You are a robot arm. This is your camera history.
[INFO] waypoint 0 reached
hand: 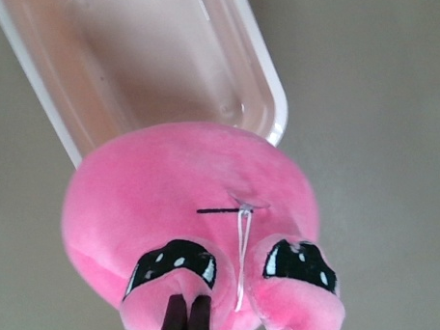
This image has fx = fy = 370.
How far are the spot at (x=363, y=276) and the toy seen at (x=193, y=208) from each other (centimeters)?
47.4 cm
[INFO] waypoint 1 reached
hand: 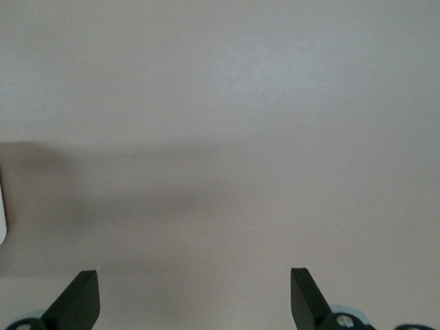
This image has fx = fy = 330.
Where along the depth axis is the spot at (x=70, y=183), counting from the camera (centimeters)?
60.4 cm
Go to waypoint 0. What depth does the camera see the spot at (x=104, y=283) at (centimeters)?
19.4 cm
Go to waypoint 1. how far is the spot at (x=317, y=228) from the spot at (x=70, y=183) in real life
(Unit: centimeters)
46.6 cm
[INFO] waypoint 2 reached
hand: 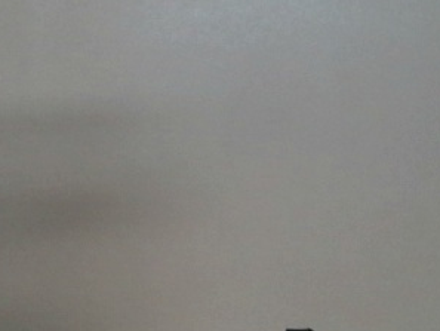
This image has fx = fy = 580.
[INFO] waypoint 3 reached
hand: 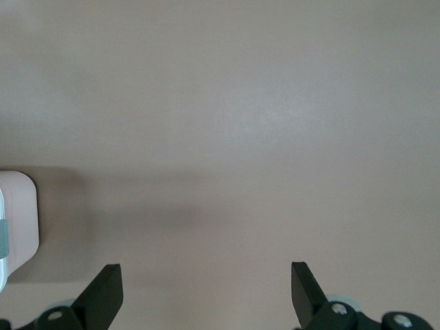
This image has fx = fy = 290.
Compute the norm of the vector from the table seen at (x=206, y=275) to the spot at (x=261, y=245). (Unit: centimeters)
14.0 cm
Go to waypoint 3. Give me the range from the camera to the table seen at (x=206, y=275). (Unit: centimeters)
63.8 cm
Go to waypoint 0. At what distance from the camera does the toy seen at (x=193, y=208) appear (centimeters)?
19.6 cm
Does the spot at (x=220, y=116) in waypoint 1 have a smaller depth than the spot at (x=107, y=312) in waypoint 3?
no
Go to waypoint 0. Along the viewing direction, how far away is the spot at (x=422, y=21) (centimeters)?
51.8 cm
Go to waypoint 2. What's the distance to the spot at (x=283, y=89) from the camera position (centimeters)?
59.0 cm
